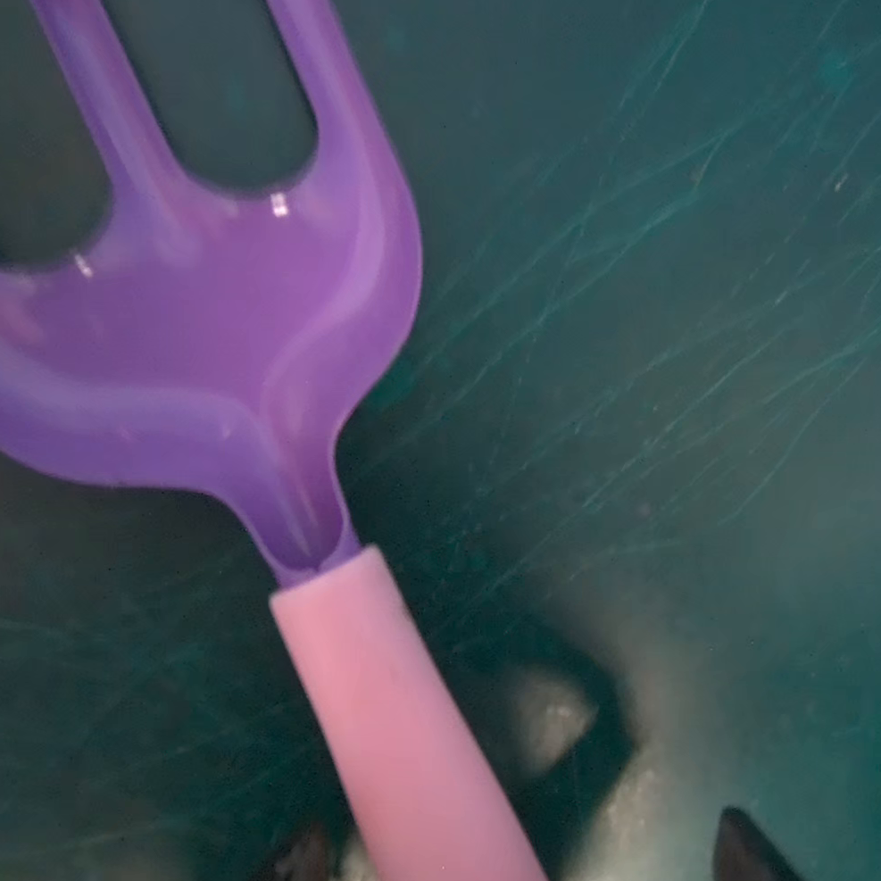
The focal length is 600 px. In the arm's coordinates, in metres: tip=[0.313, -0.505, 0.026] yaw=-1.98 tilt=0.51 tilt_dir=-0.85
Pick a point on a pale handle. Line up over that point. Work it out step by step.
Pale handle: at (463, 879)
Spot straight below the gripper: (505, 760)
Error right in the image ≈ -0.011 m
Error up in the image ≈ -0.005 m
Image right, in the arm's axes = (cos(yaw), sin(yaw)) = (cos(-1.98), sin(-1.98)) = (-0.398, -0.917)
Image up, in the arm's axes = (-sin(yaw), cos(yaw)) = (0.917, -0.398)
Move = error right × image right + error up × image up = -0.011 × (-0.398, -0.917) + (-0.005) × (0.917, -0.398) = (0.000, 0.012) m
Target = tip + move = (0.313, -0.505) + (0.000, 0.012) = (0.313, -0.493) m
Distance to move = √(0.000² + 0.012²) = 0.012 m
Lined up before the move (within 0.02 m)? 0.012 < 0.02, so yes
